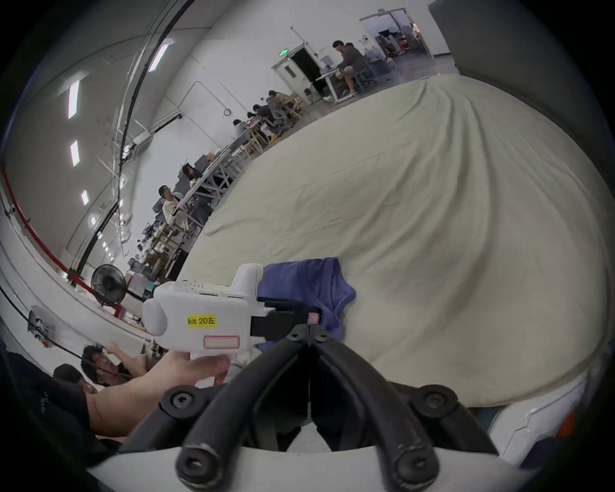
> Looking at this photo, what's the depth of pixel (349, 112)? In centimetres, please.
86.1 cm, roughly.
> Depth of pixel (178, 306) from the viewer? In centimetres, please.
Looks like 14.2 cm.
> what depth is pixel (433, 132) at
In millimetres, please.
Close to 368 mm.
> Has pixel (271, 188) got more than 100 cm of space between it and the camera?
No.
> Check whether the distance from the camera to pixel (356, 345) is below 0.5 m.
Yes.
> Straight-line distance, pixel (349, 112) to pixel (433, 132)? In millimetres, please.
Roughly 685 mm in a straight line.
